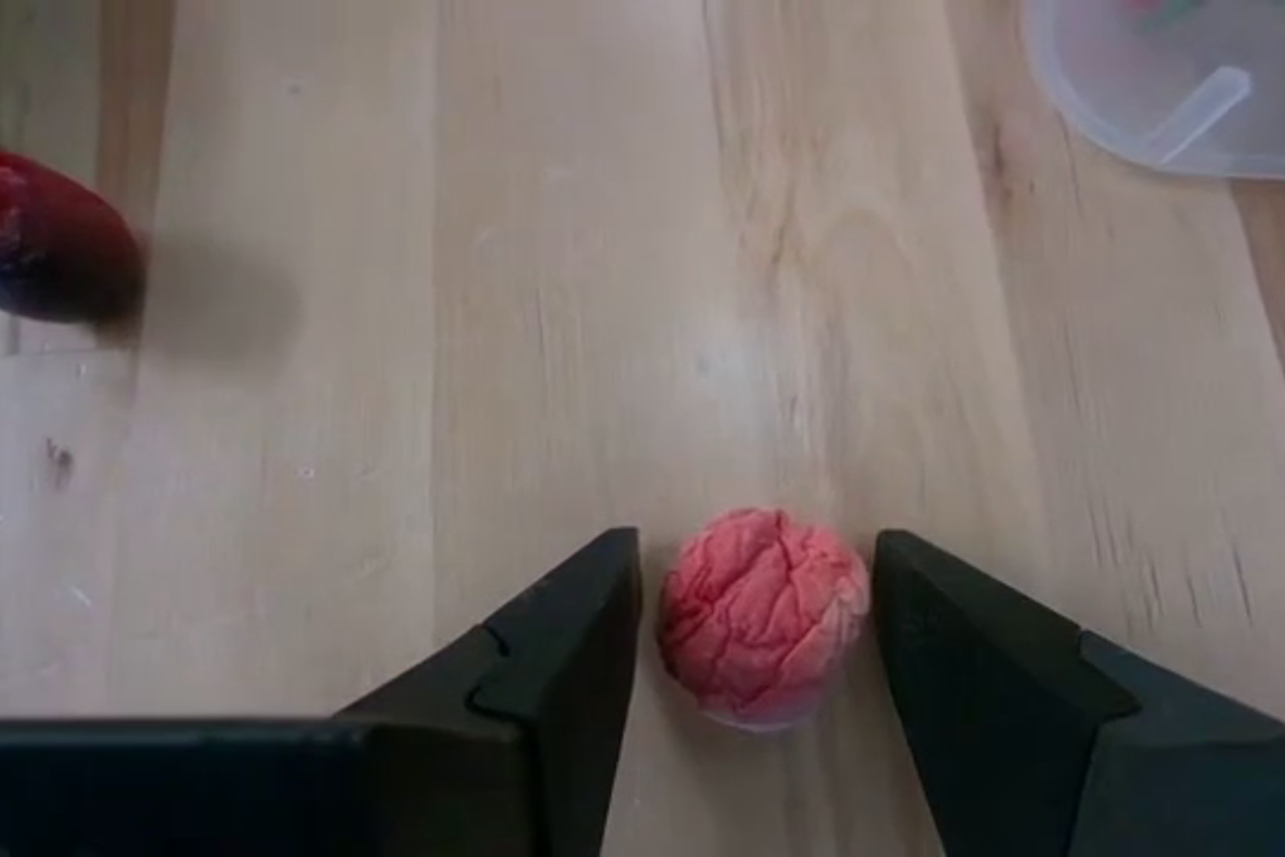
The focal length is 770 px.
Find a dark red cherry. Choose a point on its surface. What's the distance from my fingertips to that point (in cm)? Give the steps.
Where the fingertips would meet: pixel (772, 571), depth ≈ 11.0 cm
Dark red cherry: pixel (34, 232), depth ≈ 9.9 cm
Forward = object depth - fingertip depth = 9.9 - 11.0 = -1.1 cm
Right of the fingertips ≈ -9.7 cm
Down from the fingertips ≈ -4.6 cm
Straight-line distance = sqrt(forward^2 + right^2 + down^2) = sqrt((-1.1)^2 + (-9.7)^2 + (-4.6)^2) = 10.8 cm
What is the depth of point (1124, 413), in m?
0.11
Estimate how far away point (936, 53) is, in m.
0.13
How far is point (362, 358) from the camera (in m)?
0.11
